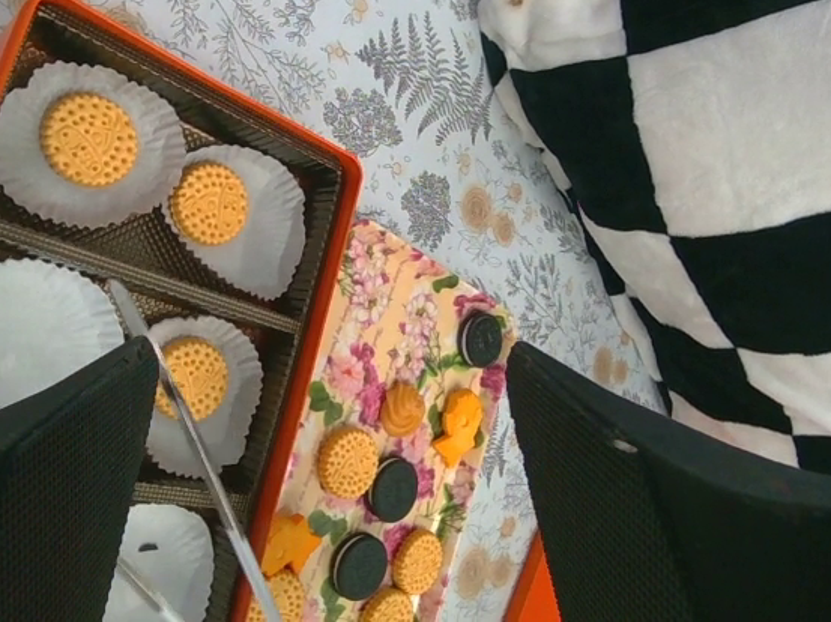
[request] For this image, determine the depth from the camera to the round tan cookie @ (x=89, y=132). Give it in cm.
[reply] Approximately 33.1 cm
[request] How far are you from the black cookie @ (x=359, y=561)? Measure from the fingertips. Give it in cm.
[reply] Approximately 35.6 cm
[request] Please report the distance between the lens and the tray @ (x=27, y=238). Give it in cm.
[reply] Approximately 28.0 cm
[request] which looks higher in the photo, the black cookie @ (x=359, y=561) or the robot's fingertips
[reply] The robot's fingertips
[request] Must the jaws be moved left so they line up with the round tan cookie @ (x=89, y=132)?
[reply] Yes
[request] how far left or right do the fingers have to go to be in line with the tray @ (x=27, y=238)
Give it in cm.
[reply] Left: 13.5 cm
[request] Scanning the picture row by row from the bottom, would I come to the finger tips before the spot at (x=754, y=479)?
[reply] No
